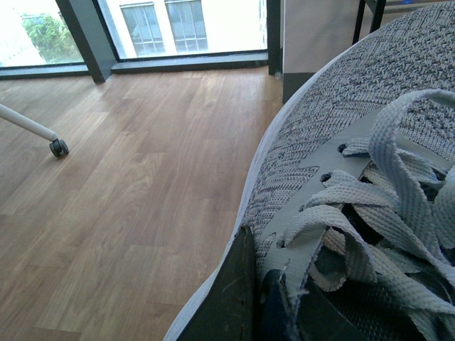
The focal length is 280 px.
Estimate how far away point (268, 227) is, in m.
0.085
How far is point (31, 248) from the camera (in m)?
0.733
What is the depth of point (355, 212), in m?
0.081
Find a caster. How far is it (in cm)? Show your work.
Location: (59, 148)
Endpoints: (55, 140), (62, 155)
Apparent size = sqrt((62 - 55)**2 + (155 - 140)**2) = 17 px
Real size ~ 5.9 cm
Depth = focal length * real size / apparent size = 280 * 5.9 / 17 = 97.2 cm
